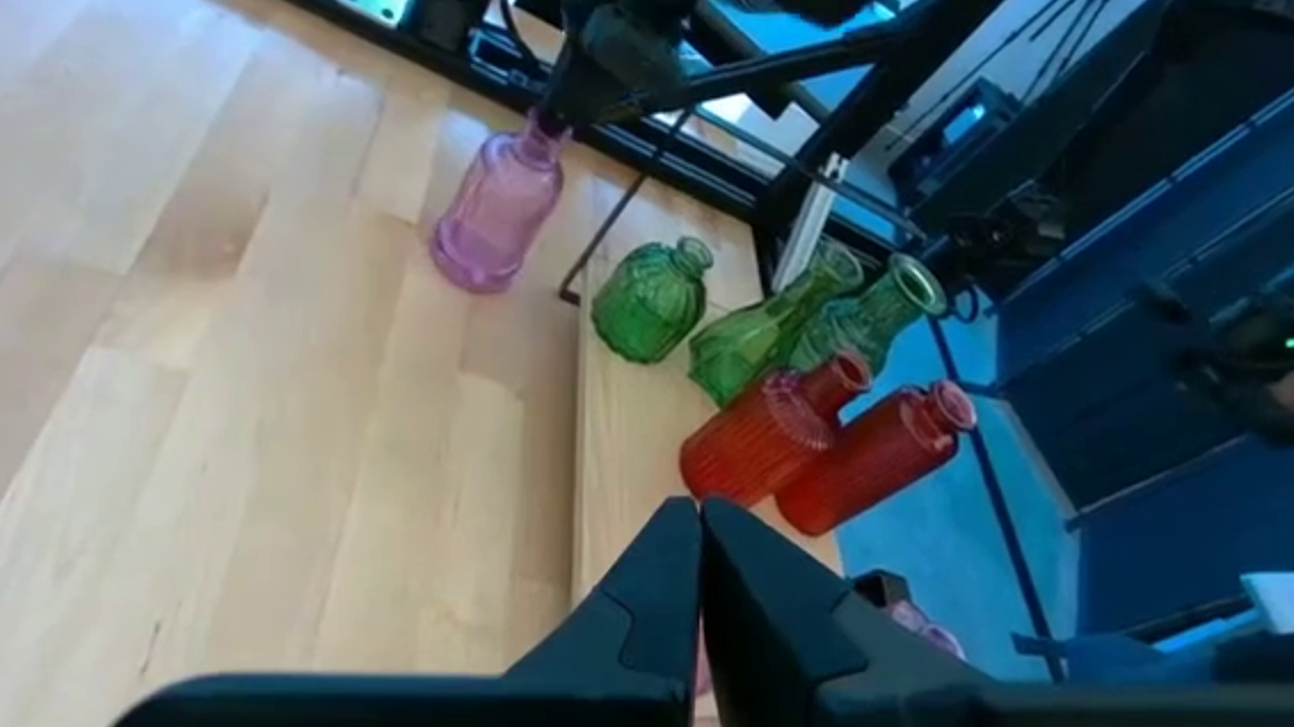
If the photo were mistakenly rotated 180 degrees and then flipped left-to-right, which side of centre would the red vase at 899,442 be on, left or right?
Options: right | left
right
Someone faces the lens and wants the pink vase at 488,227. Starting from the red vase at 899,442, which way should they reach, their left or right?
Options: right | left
right
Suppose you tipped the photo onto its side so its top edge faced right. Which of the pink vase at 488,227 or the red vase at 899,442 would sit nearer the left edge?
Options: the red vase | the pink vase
the red vase
